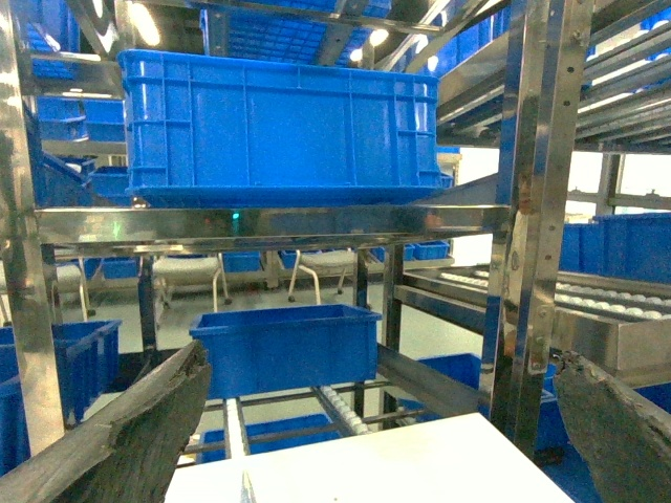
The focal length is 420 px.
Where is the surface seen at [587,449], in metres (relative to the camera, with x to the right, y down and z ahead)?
(0.051, 0.040, 0.088)

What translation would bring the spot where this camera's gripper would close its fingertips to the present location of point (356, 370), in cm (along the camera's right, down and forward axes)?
(2.4, 25.8, 98.3)

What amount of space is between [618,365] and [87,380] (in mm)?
1008

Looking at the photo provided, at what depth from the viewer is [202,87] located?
1.650ft

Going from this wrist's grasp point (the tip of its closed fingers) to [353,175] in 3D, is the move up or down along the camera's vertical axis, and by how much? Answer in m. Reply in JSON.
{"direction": "up", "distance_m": 0.136}

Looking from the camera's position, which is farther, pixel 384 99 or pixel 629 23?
pixel 629 23

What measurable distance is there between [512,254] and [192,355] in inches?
25.53

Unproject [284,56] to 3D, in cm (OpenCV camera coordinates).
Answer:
(-13.6, -47.1, 96.2)

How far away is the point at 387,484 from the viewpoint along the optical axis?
53.7cm

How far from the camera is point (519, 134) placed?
0.62 meters

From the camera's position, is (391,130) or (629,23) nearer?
(391,130)

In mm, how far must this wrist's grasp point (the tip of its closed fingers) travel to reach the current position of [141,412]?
53

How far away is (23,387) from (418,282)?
983 millimetres

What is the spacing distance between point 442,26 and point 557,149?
33.4cm

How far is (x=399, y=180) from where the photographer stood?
57.8cm

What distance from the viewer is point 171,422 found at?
0.08 m

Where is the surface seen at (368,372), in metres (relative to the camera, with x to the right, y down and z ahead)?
(0.063, 0.289, 1.095)

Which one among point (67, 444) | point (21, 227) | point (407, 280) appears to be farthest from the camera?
point (407, 280)

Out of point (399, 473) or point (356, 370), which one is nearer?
point (399, 473)

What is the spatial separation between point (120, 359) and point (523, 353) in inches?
41.31

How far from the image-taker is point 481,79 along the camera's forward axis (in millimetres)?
934

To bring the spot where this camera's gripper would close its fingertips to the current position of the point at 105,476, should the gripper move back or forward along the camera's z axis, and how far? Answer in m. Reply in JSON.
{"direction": "back", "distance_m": 0.038}

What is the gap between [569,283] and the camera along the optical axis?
49.46 inches

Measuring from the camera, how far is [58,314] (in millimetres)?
507

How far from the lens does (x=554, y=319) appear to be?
0.73m

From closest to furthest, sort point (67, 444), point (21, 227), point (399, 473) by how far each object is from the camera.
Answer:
point (67, 444) → point (21, 227) → point (399, 473)

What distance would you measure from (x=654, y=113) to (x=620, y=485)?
149.7cm
